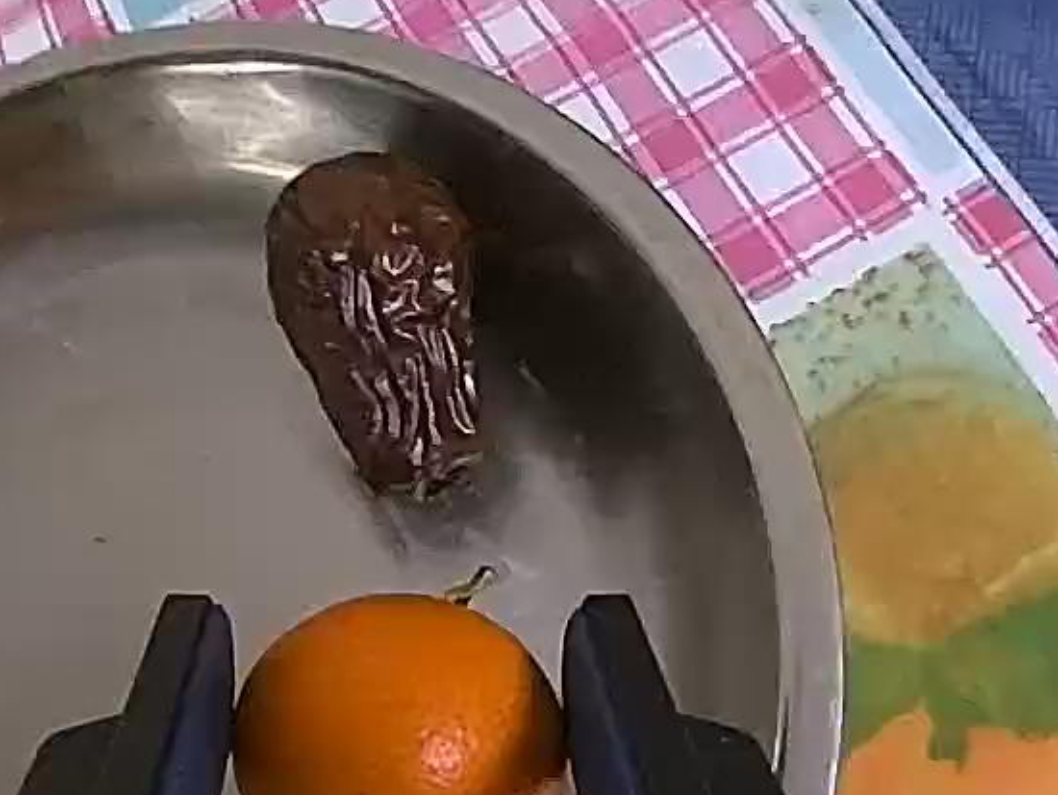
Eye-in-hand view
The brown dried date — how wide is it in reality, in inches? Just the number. 1.2
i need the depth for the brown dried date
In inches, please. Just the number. 7.2
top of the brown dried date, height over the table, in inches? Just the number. 1.3
